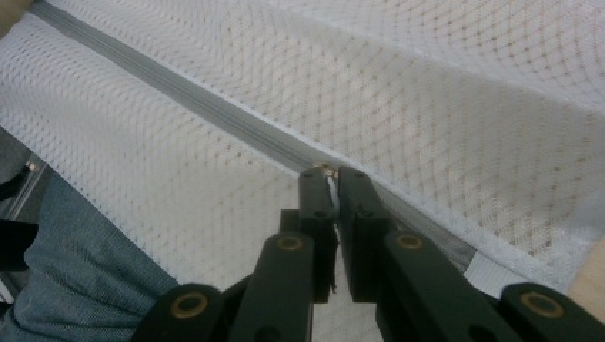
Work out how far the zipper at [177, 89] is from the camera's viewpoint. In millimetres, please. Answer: 198 millimetres
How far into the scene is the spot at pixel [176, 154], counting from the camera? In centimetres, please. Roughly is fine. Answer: 18 centimetres
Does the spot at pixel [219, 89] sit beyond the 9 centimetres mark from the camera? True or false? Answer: true
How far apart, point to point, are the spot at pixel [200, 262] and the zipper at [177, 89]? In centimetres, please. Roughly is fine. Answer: 11 centimetres
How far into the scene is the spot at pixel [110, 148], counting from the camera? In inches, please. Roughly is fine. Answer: 8 inches
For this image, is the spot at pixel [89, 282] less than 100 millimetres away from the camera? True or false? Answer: false
